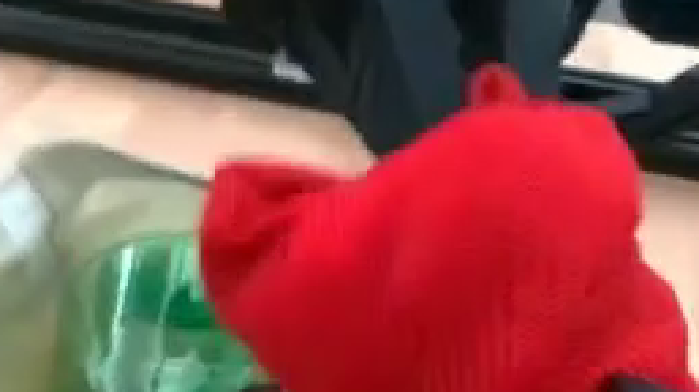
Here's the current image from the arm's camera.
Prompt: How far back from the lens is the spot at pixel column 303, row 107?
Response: Approx. 543 millimeters.

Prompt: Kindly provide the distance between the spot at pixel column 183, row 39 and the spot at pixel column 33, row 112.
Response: Approx. 107 millimeters.

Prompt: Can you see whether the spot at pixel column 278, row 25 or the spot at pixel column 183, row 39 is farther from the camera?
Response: The spot at pixel column 183, row 39.

